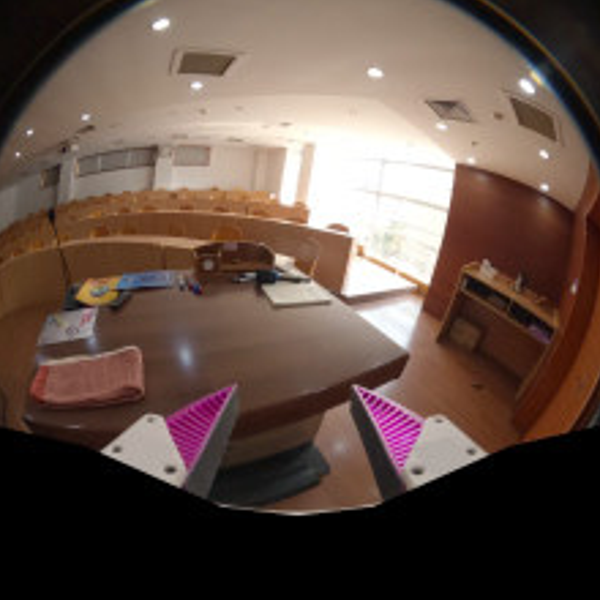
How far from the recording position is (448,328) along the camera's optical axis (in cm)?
304.9

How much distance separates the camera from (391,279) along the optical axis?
4.466 m

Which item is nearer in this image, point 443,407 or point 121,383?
point 121,383

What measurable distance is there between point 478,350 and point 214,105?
16.864ft

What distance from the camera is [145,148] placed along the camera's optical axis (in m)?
4.932

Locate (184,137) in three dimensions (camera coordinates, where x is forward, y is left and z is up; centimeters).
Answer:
(435.6, 287.4, 404.1)

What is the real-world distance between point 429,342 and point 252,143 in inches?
254.42

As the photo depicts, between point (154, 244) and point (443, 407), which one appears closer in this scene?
point (443, 407)

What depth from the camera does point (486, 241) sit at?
2.627 m

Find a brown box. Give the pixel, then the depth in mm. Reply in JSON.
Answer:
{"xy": [233, 263], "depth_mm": 1170}

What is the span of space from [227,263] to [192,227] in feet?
8.281

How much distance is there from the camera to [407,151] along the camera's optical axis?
3388mm

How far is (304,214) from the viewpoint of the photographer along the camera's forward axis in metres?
4.410

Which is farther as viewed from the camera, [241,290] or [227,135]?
[227,135]

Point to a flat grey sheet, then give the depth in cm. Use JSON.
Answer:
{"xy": [295, 290], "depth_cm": 104.4}

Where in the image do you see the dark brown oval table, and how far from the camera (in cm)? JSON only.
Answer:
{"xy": [238, 355], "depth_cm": 61.7}

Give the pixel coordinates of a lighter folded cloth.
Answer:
[91, 377]

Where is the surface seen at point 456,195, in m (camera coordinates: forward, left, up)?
(2.885, -2.486, 1.656)

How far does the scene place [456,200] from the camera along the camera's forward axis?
2.911 m

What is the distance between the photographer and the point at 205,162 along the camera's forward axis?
6.145 metres

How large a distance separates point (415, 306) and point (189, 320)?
12.948 feet
